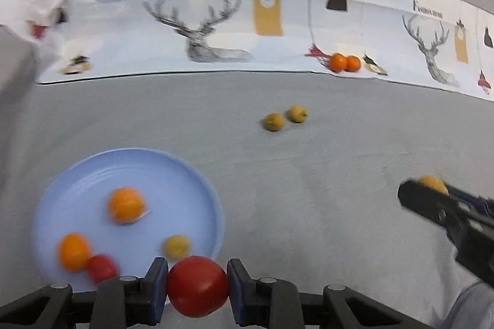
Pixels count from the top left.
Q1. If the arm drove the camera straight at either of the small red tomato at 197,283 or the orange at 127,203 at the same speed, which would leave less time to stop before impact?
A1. The small red tomato

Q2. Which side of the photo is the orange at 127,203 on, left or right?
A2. Left

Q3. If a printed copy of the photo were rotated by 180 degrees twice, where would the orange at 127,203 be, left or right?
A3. Left

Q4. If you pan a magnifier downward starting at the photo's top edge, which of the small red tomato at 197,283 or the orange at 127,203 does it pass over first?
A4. The orange

